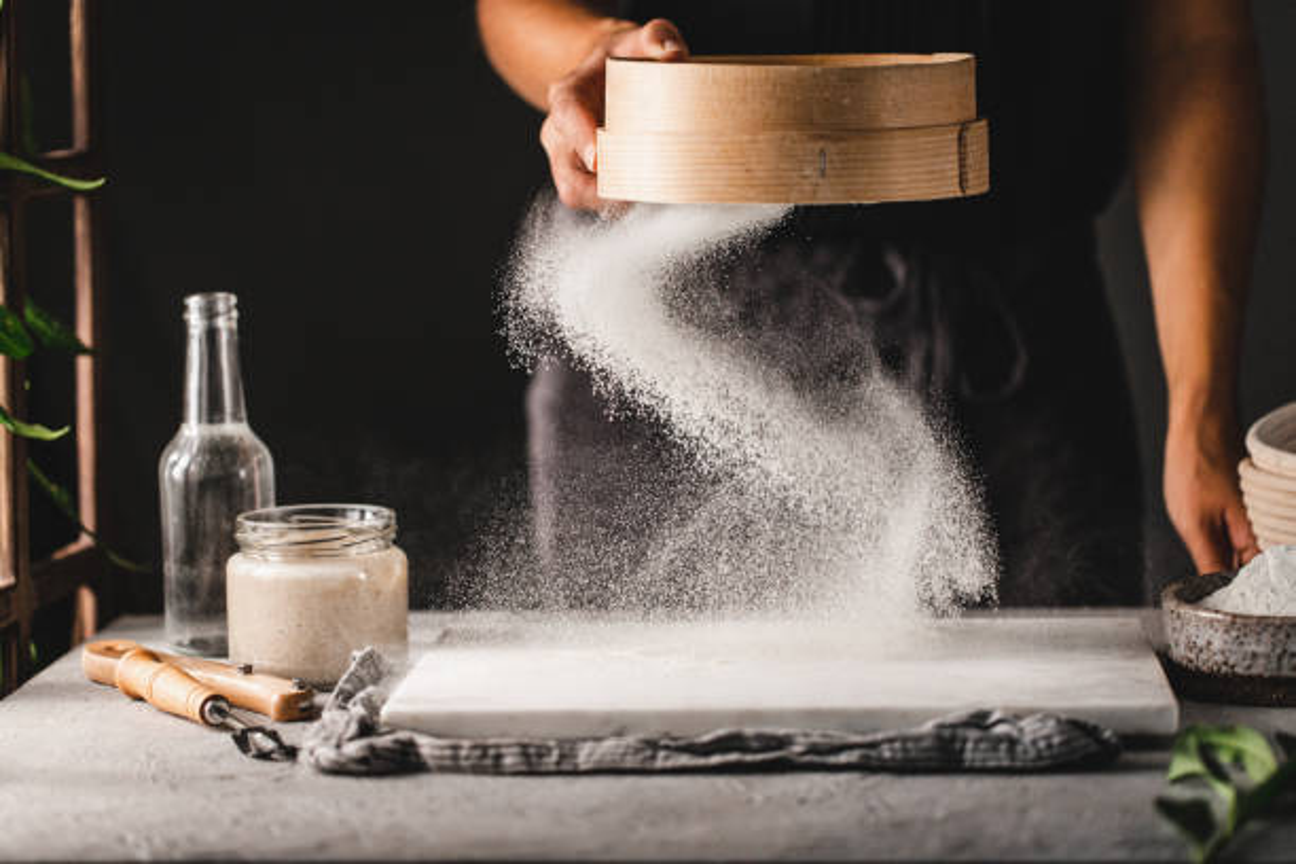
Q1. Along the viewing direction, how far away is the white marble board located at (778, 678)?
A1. approx. 147.6 centimetres

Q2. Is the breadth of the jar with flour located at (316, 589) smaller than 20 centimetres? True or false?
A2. true

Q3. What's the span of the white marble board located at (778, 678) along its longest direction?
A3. approx. 43.4 centimetres

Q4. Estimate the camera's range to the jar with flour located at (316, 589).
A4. approx. 152.9 centimetres

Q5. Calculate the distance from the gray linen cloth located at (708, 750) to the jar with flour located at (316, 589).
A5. approx. 27.9 centimetres

